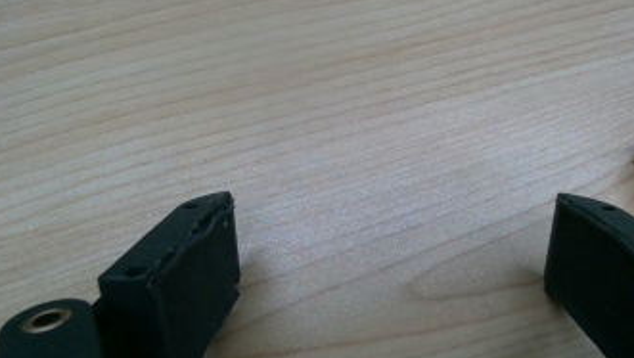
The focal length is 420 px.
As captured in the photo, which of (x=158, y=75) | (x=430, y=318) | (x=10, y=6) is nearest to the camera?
(x=430, y=318)

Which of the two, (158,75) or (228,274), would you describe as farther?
(158,75)

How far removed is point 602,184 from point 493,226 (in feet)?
0.12

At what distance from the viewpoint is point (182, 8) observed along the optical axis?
0.16 meters

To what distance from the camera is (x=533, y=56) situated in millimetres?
136

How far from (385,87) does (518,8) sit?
0.208ft

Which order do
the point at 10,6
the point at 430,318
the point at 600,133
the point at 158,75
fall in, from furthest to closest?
the point at 10,6 → the point at 158,75 → the point at 600,133 → the point at 430,318

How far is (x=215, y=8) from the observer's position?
15.8 cm

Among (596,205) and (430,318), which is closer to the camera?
(596,205)

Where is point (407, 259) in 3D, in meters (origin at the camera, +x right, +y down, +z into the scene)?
(0.023, 0.021, 0.104)

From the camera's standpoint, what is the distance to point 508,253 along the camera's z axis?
102 millimetres

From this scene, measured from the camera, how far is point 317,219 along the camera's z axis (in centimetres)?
11.2

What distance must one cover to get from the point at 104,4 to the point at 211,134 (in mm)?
78

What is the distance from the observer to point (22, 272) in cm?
11.1

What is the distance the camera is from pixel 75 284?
0.11m

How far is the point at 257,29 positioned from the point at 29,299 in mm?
106

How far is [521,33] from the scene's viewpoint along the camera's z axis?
0.14 m

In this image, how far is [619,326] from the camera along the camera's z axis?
0.212ft

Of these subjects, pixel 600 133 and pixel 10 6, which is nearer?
pixel 600 133

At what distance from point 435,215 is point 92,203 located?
94 millimetres

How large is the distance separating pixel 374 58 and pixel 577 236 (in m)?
0.09

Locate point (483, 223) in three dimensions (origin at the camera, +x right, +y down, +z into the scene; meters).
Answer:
(0.045, 0.012, 0.107)

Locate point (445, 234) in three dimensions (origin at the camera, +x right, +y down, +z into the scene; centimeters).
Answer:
(3.4, 1.5, 10.7)
